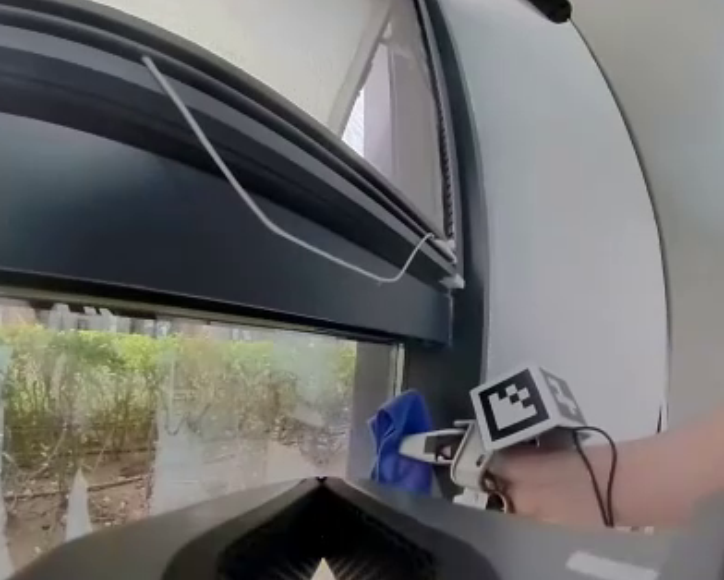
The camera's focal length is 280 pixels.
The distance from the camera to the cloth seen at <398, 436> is 30.4 centimeters.
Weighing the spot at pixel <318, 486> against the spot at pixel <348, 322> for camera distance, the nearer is the spot at pixel <318, 486>.
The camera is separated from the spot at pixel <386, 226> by 23.3 centimeters.
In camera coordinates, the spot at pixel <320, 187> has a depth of 17.6 centimeters.
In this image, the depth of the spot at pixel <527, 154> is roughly 43.2 centimeters.
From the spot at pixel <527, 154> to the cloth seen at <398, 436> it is 48.3 centimeters.
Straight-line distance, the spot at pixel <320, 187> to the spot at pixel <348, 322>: 9.8 centimeters.
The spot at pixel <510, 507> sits 18.4 centimeters from the camera.
